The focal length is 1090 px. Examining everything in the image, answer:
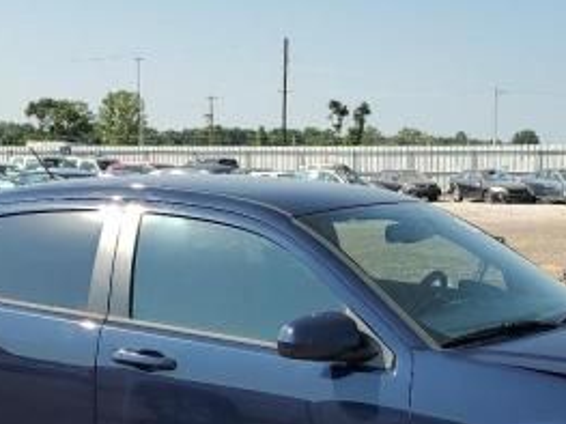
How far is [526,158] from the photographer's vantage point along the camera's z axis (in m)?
75.3

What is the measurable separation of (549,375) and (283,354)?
31.9 inches

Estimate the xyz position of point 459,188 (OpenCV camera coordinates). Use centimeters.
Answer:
(834, -112, 5111)

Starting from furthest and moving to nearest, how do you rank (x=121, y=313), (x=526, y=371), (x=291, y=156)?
(x=291, y=156)
(x=121, y=313)
(x=526, y=371)

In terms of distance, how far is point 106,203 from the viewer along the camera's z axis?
13.6ft

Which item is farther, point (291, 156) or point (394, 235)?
point (291, 156)

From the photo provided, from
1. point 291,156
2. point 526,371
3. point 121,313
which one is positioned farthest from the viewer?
point 291,156

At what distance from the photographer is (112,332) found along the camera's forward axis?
12.6 ft

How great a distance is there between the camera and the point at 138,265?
3928 mm

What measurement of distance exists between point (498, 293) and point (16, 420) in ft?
5.84

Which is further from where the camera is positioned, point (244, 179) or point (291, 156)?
point (291, 156)

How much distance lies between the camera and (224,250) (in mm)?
3817

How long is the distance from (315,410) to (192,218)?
36.3 inches

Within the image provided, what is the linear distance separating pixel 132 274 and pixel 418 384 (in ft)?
3.93

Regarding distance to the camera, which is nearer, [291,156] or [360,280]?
[360,280]

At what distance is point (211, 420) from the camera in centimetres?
353

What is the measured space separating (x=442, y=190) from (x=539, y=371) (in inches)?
2113

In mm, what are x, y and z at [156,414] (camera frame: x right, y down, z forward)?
(-416, 669, 3646)

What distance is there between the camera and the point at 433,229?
432 centimetres

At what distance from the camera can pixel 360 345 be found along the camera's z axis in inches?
131

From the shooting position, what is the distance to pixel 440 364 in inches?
128

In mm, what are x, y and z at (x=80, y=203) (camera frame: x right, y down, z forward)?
(-754, -30, 4216)

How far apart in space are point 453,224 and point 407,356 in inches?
51.6
